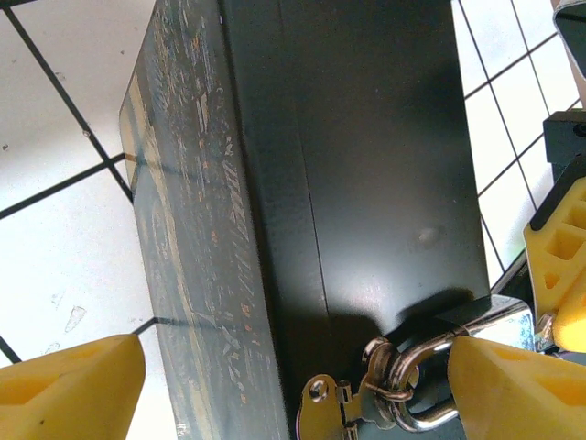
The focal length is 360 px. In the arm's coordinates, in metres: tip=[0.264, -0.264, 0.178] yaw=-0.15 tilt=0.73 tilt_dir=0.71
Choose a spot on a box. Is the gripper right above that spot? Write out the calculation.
Box: at (366, 165)
Going straight down, the gripper lands at: (296, 354)
Error right in the picture ~ 0.014 m
Error up in the picture ~ 0.049 m
Picture right, in the arm's axes = (cos(yaw), sin(yaw)) = (cos(-0.15), sin(-0.15)) = (0.989, -0.149)
Picture up, in the arm's axes = (-sin(yaw), cos(yaw)) = (0.149, 0.989)
Move = error right * picture right + error up * picture up = 0.014 * (0.989, -0.149) + 0.049 * (0.149, 0.989) = (0.021, 0.046) m
New position = tip + move = (0.264, -0.264) + (0.021, 0.046) = (0.285, -0.218) m
Distance to move = sqrt(0.021**2 + 0.046**2) = 0.051 m
Lined up (within 0.02 m)? 0.051 >= 0.02, so no
